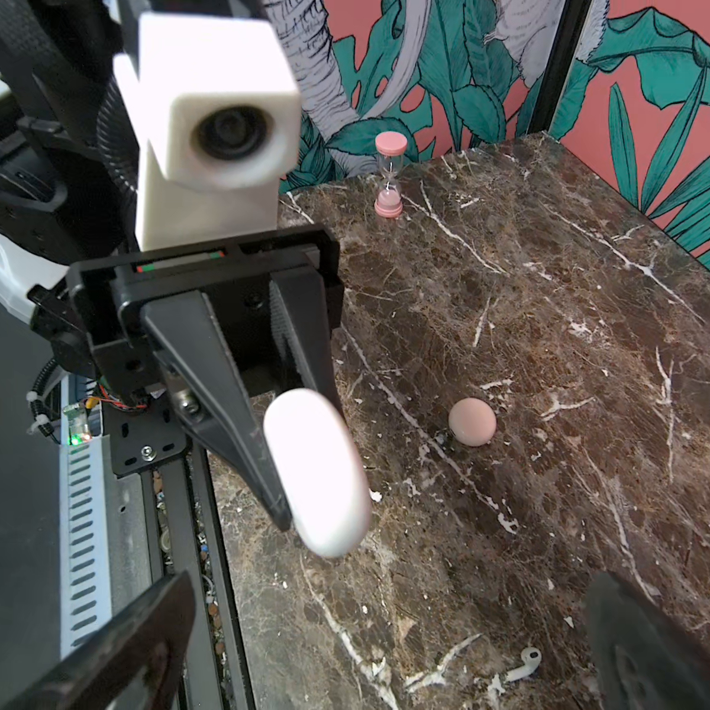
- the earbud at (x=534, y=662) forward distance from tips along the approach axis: 0.120 m
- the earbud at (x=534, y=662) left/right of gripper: Right
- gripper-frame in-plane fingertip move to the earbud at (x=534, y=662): Right: 0.119 m, down: 0.249 m
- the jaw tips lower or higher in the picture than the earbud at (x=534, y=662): Higher
